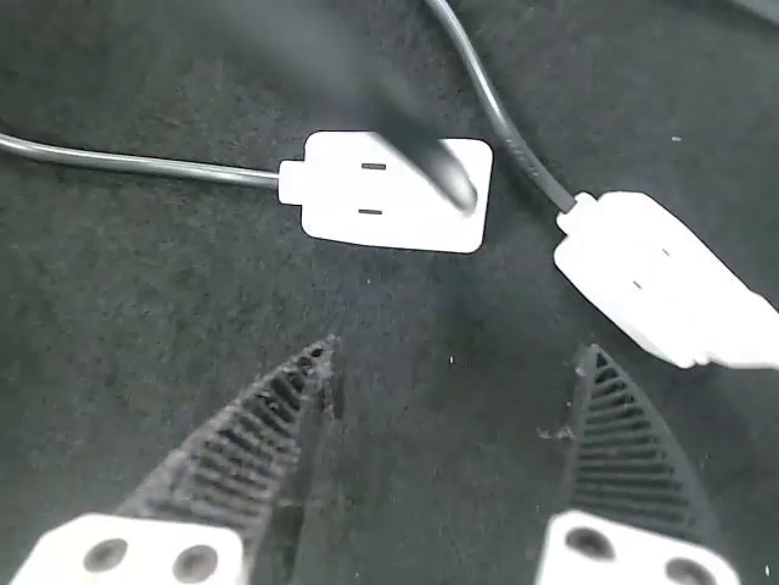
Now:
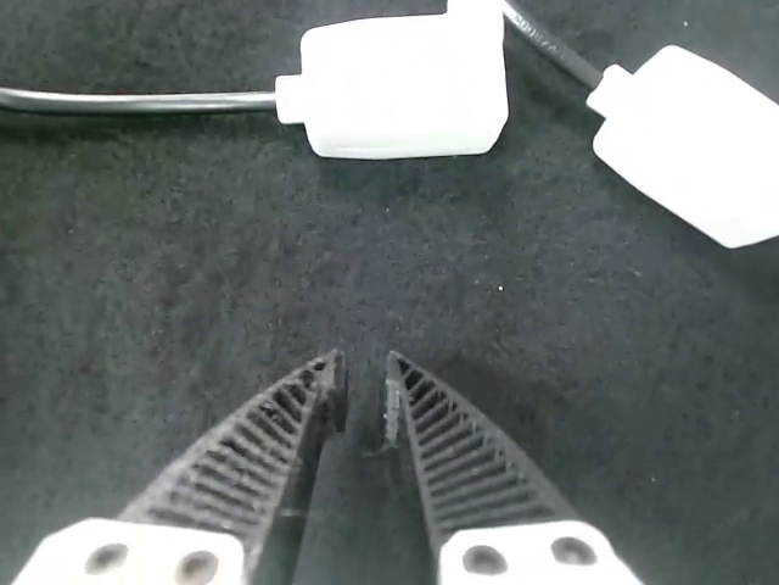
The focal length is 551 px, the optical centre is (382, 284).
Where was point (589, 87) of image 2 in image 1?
[561, 208]
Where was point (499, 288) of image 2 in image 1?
[447, 363]
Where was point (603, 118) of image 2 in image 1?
[565, 235]
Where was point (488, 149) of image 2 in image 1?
[462, 250]
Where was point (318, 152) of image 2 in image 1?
[309, 234]
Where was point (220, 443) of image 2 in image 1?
on the gripper
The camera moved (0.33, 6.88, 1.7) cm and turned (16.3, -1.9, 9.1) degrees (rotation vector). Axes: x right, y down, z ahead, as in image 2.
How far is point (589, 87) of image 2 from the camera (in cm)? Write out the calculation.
In image 1: (561, 208)
Lens distortion: small
Corrected for the turn = (561, 208) rotated by (-16.3, 1.9, -9.1) degrees = (578, 336)
Shift in y = 336 − 87 = 249 px
Pixels from centre = 336 − 284 = 52 px
Depth = (focal length × move down − pixels from centre × move ahead) ÷ shift = (551 × 6.88 − 52 × 1.7) ÷ 249 = (3790.88 − 88.4) ÷ 249 = 3702.48 ÷ 249 = 14.9 cm
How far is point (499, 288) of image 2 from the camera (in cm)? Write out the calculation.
In image 1: (447, 363)
Lens distortion: small
Corrected for the turn = (447, 363) rotated by (-16.3, 1.9, -9.1) degrees = (498, 520)
Shift in y = 520 − 288 = 232 px
Pixels from centre = 520 − 284 = 236 px
Depth = (focal length × move down − pixels from centre × move ahead) ÷ shift = (551 × 6.88 − 236 × 1.7) ÷ 232 = (3790.88 − 401.2) ÷ 232 = 3389.68 ÷ 232 = 14.6 cm
